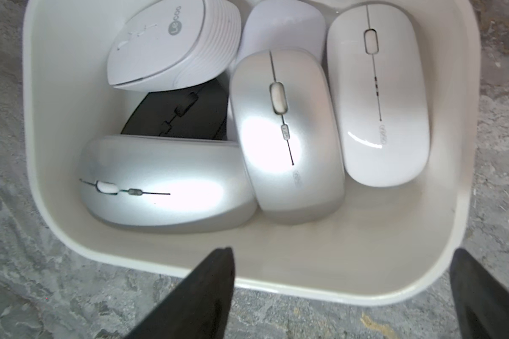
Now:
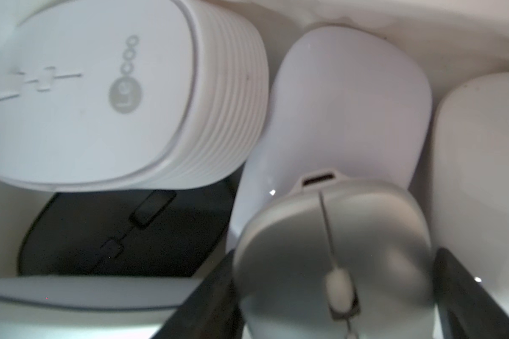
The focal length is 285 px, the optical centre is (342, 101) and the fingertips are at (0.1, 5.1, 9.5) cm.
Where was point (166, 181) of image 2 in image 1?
[191, 68]
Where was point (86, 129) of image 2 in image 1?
[160, 48]
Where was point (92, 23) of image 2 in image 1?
[163, 7]
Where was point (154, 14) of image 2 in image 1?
out of view
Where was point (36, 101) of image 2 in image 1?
[136, 41]
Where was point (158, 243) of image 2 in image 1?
[190, 125]
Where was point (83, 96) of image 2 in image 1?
[157, 32]
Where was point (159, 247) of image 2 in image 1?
[191, 127]
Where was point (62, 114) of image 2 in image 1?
[150, 45]
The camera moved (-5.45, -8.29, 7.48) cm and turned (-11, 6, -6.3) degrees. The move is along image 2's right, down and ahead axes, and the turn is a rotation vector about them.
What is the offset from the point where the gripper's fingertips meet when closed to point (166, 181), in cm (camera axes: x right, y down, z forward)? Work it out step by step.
Same point in image 1: (191, 68)
Lens distortion: small
Without the rotation = (191, 68) rotated by (11, -6, 6.3) degrees = (150, -14)
Shift in y = -14 - 181 = -195 px
Pixels from centre = -14 - 101 = -115 px
Depth = (focal length · move down - pixels from centre · move ahead) / shift = (285 · (-8.29) - (-115) · 7.48) / (-195) = (-2362.65 - (-860.2)) / (-195) = -1502.45 / (-195) = 7.7 cm
Right of the camera ≈ -4.7 cm
Down from the camera ≈ 2.0 cm
From the fingertips = (right, down, depth) - fingertips = (-4.7, 2.0, 7.7) - (0.1, 5.1, 9.5) = (-4.8, -3.1, -1.8) cm
Between the fingers? no
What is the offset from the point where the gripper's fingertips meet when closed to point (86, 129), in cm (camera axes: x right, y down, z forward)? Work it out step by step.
Same point in image 1: (160, 48)
Lens distortion: small
Without the rotation = (160, 48) rotated by (11, -6, 6.3) degrees = (112, -43)
Shift in y = -43 - 129 = -172 px
Pixels from centre = -43 - 101 = -144 px
Depth = (focal length · move down - pixels from centre · move ahead) / shift = (285 · (-8.29) - (-144) · 7.48) / (-172) = (-2362.65 - (-1077.12)) / (-172) = -1285.53 / (-172) = 7.5 cm
Right of the camera = (x - centre x) · depth / focal length = (86 - 342) · 7.5 / 285 = -6.7 cm
Down from the camera = (y - centre y) · depth / focal length = (129 - 101) · 7.5 / 285 = 0.7 cm
From the fingertips = (right, down, depth) - fingertips = (-6.7, 0.7, 7.5) - (0.1, 5.1, 9.5) = (-6.8, -4.4, -2.0) cm
Between the fingers? no
